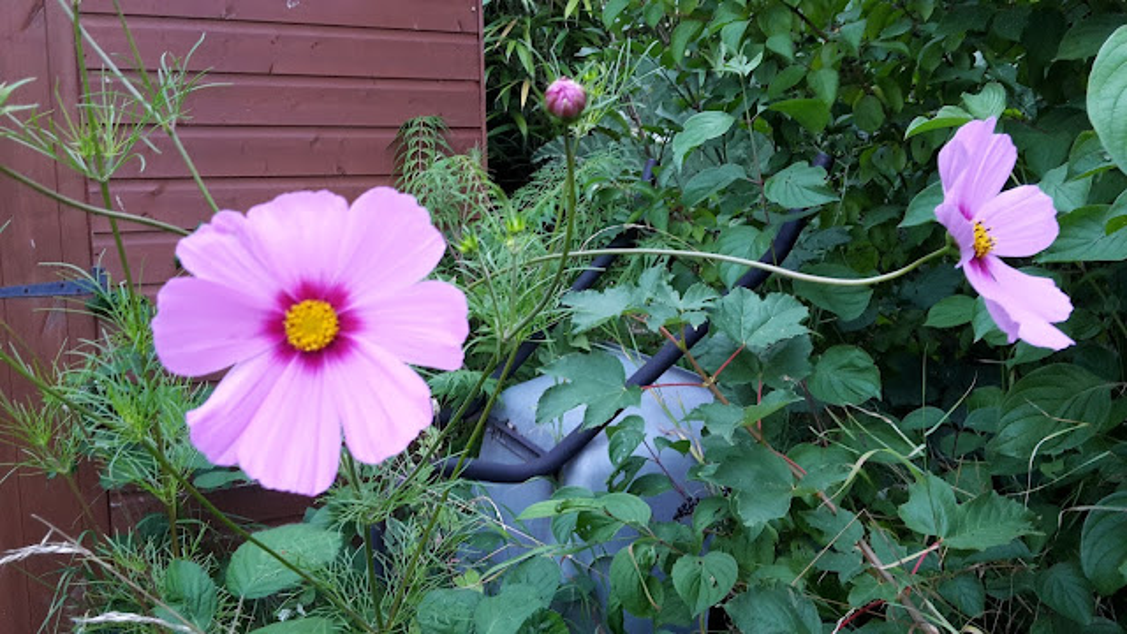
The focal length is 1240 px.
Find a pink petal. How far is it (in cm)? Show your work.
Pixel: (294, 434)
Endpoints: (284, 490), (307, 363)
Apparent span = √((307 − 284)² + (490 − 363)²) = 129 px
Actual span ≈ 3.1 cm
Distance = focal length × actual span ÷ apparent span = 1240 × 3.1 ÷ 129 = 29.8 cm
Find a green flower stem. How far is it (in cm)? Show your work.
Pixel: (752, 265)
Endpoints: (534, 258), (950, 250)
Apparent span = √((950 − 534)² + (258 − 250)²) = 416 px
Actual span ≈ 11.9 cm
Distance = focal length × actual span ÷ apparent span = 1240 × 11.9 ÷ 416 = 35.5 cm
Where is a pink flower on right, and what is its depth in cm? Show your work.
Pixel: (1001, 235)
Endpoints: (962, 127), (1045, 347)
Apparent span = √((1045 − 962)² + (347 − 127)²) = 235 px
Actual span ≈ 6.9 cm
Distance = focal length × actual span ÷ apparent span = 1240 × 6.9 ÷ 235 = 36.4 cm
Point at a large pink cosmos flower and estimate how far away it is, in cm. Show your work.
Pixel: (312, 331)
Endpoints: (196, 444), (428, 215)
Apparent span = √((428 − 196)² + (444 − 215)²) = 326 px
Actual span ≈ 8.0 cm
Distance = focal length × actual span ÷ apparent span = 1240 × 8.0 ÷ 326 = 30.4 cm
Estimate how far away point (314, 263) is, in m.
0.30
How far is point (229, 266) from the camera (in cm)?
29.6
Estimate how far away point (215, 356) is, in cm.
30.2
